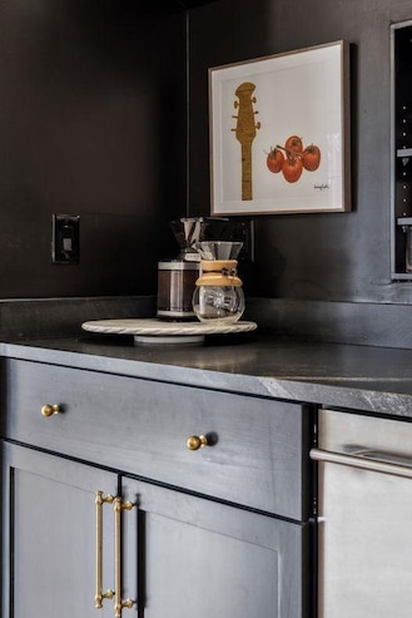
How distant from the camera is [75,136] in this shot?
2.27m

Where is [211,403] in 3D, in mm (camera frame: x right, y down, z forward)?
(10, 169, 1569)

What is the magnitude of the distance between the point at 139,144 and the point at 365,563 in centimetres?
144

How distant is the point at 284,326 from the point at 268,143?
0.49 m

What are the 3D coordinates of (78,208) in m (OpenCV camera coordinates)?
(-0.34, -0.27, 2.29)

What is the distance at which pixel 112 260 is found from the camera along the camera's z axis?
2.38 m

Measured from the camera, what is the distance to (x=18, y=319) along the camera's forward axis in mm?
2147

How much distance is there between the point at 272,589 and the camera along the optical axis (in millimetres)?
1477

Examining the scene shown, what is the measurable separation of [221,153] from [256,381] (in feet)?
3.64

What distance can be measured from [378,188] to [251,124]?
456mm

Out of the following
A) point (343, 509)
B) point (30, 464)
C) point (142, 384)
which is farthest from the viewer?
point (30, 464)

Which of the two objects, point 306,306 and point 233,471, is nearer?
point 233,471

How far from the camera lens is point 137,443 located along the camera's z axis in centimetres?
174

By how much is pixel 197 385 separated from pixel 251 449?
161 mm

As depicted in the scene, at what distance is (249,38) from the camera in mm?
2342

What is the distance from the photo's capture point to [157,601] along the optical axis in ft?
5.63

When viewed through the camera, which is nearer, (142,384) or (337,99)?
(142,384)

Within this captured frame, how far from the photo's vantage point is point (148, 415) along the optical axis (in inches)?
67.3

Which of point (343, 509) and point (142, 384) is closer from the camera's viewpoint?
point (343, 509)

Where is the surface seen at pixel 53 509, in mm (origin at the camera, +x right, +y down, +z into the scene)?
(-341, 448, 1981)

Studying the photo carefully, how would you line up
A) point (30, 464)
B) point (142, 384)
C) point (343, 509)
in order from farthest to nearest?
point (30, 464) → point (142, 384) → point (343, 509)

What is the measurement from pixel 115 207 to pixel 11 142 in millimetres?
352

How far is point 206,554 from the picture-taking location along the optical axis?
5.26 feet
